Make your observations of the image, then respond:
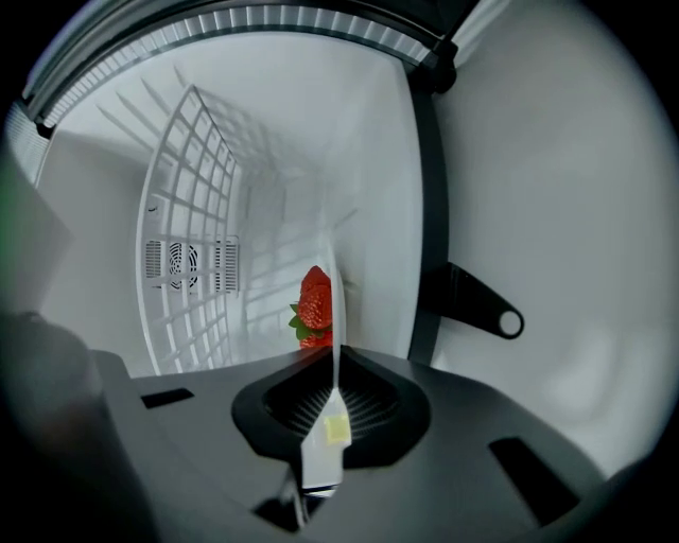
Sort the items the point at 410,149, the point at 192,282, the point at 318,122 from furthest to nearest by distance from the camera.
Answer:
1. the point at 192,282
2. the point at 318,122
3. the point at 410,149

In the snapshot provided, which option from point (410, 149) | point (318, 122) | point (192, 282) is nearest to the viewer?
point (410, 149)

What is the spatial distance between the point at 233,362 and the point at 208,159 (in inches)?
13.74

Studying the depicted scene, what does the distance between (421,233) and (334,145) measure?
19.2cm

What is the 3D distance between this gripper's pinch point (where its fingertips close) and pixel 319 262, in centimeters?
17.5

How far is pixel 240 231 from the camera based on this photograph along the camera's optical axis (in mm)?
236

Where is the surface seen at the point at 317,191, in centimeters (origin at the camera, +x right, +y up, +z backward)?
(-3.8, 13.4, -25.9)

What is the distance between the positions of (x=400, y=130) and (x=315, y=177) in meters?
0.208

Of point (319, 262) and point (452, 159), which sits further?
point (319, 262)

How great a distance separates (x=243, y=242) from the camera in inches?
9.41

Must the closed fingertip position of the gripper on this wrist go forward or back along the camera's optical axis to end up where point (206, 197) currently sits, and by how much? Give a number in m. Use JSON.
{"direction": "forward", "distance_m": 0.044}

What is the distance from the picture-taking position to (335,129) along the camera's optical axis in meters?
0.155

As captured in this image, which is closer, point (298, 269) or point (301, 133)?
point (301, 133)

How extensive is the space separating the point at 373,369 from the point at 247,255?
251 mm

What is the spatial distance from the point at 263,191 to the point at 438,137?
10.07 inches

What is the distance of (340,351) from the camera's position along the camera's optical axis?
98 millimetres

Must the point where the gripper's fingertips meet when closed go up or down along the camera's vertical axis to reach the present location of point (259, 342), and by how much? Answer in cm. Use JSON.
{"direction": "down", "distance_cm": 7.6}

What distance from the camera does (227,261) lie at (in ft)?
0.756

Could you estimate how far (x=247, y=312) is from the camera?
0.809 ft

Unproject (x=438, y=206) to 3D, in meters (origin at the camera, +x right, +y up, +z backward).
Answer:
(0.054, 0.034, -0.076)

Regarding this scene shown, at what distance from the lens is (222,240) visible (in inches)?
8.68

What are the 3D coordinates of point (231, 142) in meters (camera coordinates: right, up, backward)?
(-0.143, 0.169, -0.156)

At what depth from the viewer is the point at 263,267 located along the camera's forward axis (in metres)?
0.250

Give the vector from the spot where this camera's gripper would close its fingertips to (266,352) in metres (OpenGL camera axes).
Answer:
(-0.124, -0.097, -0.149)

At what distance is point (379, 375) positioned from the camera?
66 mm

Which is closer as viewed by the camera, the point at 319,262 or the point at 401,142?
the point at 401,142

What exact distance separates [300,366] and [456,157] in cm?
17.3
